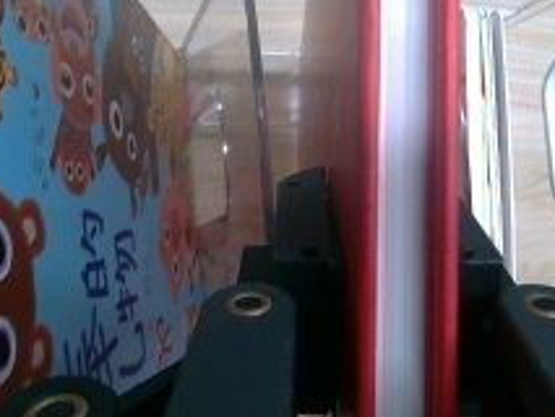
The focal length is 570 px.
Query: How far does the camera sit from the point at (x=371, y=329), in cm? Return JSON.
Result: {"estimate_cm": 7.2}
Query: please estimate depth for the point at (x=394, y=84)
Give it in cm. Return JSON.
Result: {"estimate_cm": 7.2}
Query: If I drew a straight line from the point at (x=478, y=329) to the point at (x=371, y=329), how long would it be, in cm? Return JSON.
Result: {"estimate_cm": 1.8}
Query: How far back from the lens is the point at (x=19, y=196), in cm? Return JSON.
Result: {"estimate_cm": 12.3}
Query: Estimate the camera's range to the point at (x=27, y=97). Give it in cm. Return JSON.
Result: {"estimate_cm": 13.0}
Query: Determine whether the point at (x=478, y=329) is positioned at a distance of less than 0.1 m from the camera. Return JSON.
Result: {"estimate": true}
